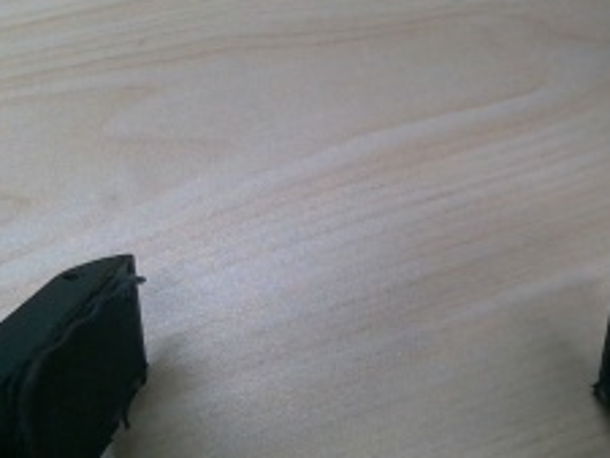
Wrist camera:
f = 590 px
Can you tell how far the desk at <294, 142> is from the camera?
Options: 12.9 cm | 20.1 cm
12.9 cm
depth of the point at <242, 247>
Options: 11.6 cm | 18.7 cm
11.6 cm
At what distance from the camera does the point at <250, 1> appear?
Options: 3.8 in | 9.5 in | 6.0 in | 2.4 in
6.0 in
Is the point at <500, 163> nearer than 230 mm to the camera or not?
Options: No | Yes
Yes
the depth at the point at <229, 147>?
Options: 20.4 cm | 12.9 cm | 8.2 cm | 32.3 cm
12.9 cm
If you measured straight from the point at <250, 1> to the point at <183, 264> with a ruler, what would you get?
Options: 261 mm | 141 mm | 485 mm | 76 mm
76 mm
